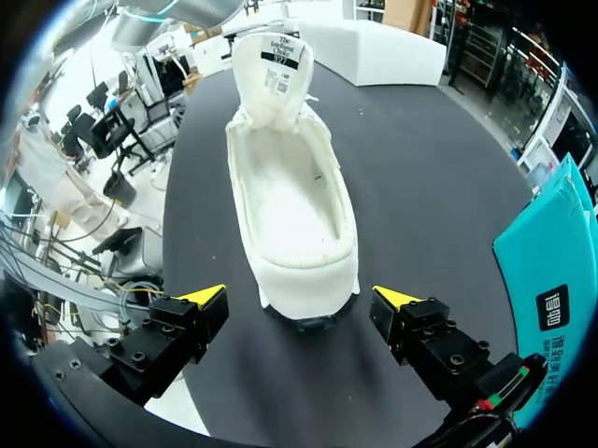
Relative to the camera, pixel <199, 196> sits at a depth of 9.6 inches.
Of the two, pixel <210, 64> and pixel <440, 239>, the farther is pixel <210, 64>.
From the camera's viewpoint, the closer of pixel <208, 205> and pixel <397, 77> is pixel <208, 205>.
